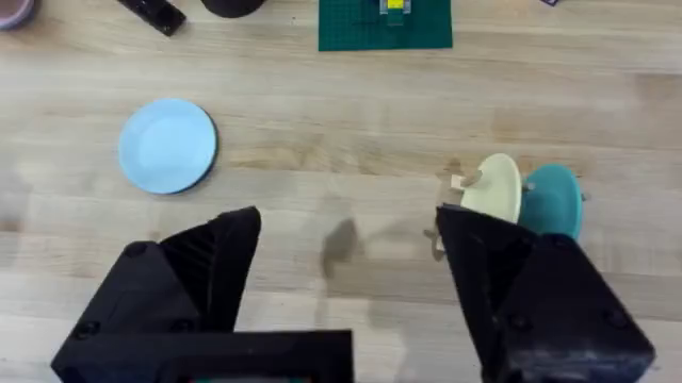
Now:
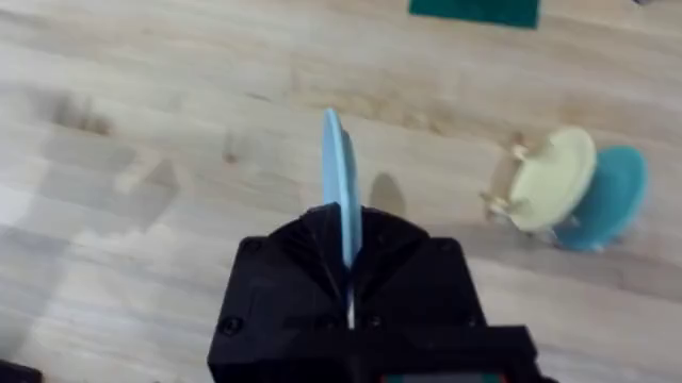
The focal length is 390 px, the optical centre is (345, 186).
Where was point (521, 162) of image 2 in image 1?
[462, 191]
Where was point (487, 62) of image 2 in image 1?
[409, 90]
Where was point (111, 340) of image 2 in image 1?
out of view
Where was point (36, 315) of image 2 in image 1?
out of view
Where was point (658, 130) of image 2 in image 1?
[595, 133]
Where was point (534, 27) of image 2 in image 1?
[451, 46]
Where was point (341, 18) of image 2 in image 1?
[251, 68]
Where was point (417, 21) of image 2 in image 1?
[328, 60]
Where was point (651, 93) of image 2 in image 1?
[581, 95]
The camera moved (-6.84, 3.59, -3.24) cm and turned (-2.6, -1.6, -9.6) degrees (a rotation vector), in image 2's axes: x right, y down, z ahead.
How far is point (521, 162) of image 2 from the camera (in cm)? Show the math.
Same point in image 1: (462, 191)
Lens distortion: small
Corrected for the turn = (462, 191) rotated by (2.6, 1.6, 9.6) degrees = (473, 194)
Disparity in x = 473 - 521 = -48 px
Pixels from centre = 473 - 345 = 128 px
Depth = (focal length * move right - pixels from centre * move ahead) / disparity = (390 * (-6.84) - 128 * (-3.24)) / (-48) = (-2667.6 - (-414.72)) / (-48) = -2252.88 / (-48) = 46.9 cm
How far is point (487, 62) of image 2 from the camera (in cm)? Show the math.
Same point in image 1: (409, 90)
Lens distortion: small
Corrected for the turn = (409, 90) rotated by (2.6, 1.6, 9.6) degrees = (438, 84)
Disparity in x = 438 - 487 = -49 px
Pixels from centre = 438 - 345 = 93 px
Depth = (focal length * move right - pixels from centre * move ahead) / disparity = (390 * (-6.84) - 93 * (-3.24)) / (-49) = (-2667.6 - (-301.32)) / (-49) = -2366.28 / (-49) = 48.3 cm
